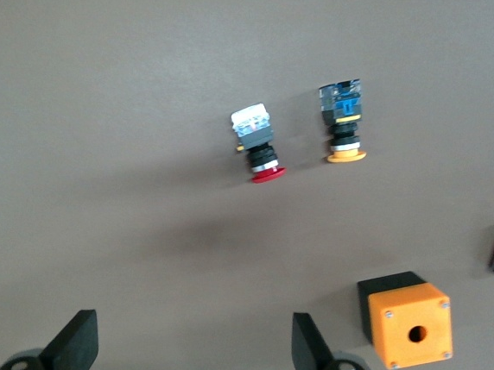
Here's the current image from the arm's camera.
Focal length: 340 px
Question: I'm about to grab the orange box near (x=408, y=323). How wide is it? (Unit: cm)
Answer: About 9.3 centimetres, judging by the image.

